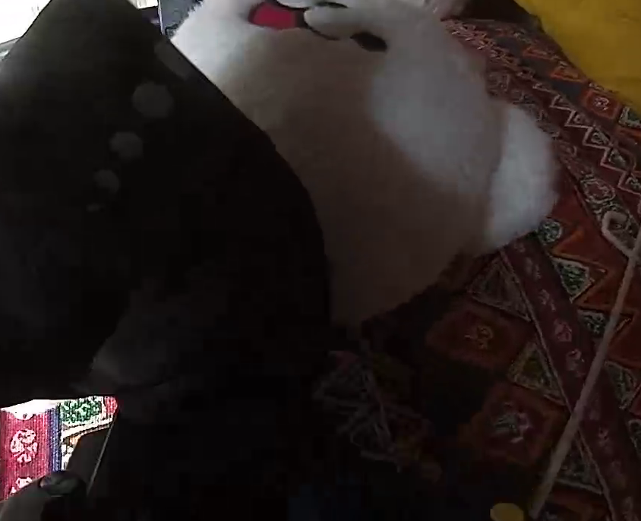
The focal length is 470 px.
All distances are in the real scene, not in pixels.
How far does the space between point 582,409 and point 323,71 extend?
13.9 centimetres

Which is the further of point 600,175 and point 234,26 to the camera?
point 600,175

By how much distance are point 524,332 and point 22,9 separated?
49.9 cm

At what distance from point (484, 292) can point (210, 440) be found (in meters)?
0.120

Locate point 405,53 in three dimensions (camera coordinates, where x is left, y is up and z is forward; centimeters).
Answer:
(-2.6, 5.6, 12.0)

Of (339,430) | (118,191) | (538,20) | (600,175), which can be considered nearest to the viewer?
(118,191)

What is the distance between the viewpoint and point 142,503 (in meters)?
0.083

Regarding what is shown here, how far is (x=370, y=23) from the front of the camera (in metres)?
0.121

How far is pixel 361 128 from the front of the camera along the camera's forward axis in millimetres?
113

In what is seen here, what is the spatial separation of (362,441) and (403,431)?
1.3cm

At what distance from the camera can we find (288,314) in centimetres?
9.7

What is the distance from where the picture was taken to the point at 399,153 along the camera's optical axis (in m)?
0.115

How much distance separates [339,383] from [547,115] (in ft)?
0.745

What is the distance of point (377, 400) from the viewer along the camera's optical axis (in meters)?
0.142

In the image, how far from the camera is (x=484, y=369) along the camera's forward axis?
0.152m

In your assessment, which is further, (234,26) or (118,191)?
(234,26)

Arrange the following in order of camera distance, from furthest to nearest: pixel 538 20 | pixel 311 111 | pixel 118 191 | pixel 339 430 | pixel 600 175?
pixel 538 20
pixel 600 175
pixel 339 430
pixel 311 111
pixel 118 191

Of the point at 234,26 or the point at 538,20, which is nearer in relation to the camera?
the point at 234,26

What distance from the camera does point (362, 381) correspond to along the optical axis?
0.146 m

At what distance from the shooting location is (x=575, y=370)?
15.2cm

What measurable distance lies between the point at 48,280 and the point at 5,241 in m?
0.011

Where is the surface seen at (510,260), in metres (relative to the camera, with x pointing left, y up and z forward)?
(-0.080, 0.001, 0.184)

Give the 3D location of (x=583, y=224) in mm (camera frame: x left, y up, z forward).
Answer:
(-131, 18, 202)
